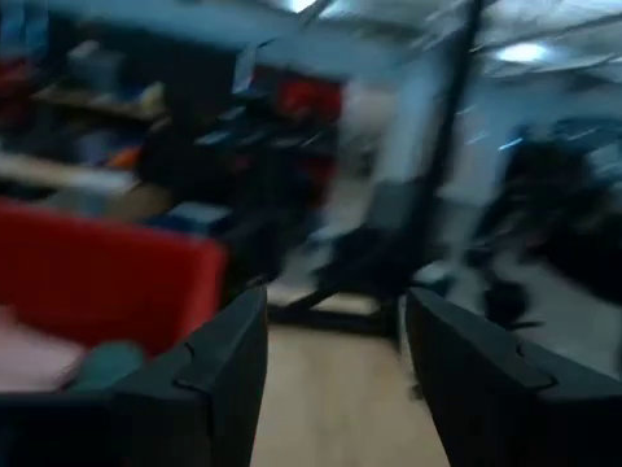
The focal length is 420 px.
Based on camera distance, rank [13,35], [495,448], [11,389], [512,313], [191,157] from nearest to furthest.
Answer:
1. [495,448]
2. [11,389]
3. [512,313]
4. [191,157]
5. [13,35]

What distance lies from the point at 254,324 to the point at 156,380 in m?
0.026

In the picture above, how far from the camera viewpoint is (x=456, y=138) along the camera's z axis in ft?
2.555

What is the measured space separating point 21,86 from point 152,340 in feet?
16.346

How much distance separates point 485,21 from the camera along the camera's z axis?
2.364 feet

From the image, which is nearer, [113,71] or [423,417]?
[423,417]

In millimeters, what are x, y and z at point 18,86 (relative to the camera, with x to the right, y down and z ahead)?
(-3099, -1559, 4343)

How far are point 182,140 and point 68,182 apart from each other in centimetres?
55.0

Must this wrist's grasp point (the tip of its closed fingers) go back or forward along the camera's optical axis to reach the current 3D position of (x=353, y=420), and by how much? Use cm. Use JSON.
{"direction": "forward", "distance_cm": 50.3}

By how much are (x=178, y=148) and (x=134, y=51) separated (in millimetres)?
3473

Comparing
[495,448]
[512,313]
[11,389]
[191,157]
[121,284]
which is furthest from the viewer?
[191,157]

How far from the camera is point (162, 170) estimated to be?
2051 mm

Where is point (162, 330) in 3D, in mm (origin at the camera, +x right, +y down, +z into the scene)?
(-227, 148, 633)

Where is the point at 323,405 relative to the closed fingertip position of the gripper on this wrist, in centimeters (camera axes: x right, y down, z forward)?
(1.1, 24.0, 52.2)

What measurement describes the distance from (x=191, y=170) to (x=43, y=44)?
381.0 centimetres

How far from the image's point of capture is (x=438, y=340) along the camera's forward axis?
0.287 ft

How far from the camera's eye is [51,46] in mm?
4501

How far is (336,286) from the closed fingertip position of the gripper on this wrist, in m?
0.763

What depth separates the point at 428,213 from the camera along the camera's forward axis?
0.817 metres

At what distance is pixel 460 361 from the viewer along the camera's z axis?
7.9 centimetres

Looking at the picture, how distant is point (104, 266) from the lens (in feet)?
1.960

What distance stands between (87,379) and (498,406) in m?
0.609

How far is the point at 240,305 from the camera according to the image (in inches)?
3.60

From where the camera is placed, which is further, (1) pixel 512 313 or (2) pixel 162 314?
(1) pixel 512 313

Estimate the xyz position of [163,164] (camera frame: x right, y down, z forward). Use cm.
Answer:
(-72.6, -34.1, 205.1)

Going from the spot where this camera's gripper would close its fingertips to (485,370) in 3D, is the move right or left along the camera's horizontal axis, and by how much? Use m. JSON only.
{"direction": "right", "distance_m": 0.022}

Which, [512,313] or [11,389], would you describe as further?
[512,313]
